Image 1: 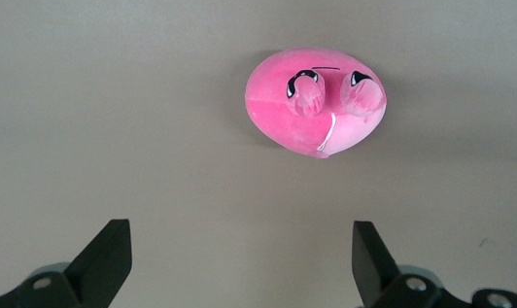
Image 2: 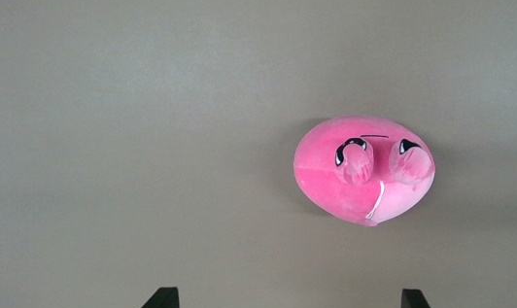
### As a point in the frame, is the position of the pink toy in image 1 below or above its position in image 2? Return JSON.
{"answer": "above"}

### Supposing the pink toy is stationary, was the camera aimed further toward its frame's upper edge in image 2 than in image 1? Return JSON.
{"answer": "yes"}

